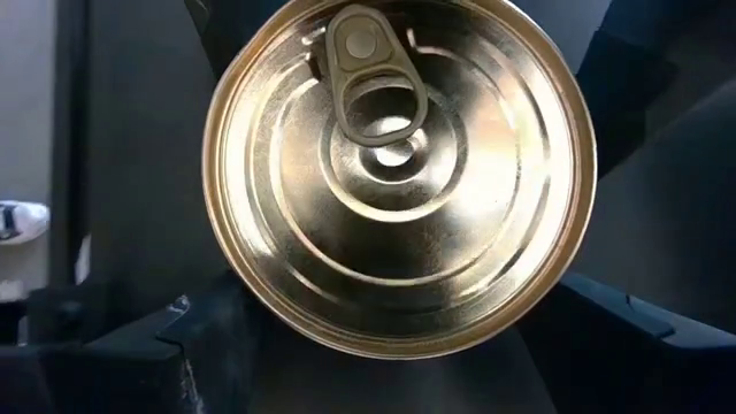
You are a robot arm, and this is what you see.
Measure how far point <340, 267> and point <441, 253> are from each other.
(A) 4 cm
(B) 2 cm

(B) 2 cm

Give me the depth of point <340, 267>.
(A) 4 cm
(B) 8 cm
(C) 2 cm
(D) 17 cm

(B) 8 cm

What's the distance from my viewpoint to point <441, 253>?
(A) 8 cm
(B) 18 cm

(A) 8 cm

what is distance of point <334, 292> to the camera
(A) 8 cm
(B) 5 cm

(A) 8 cm

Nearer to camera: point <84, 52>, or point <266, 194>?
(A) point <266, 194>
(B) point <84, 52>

(A) point <266, 194>

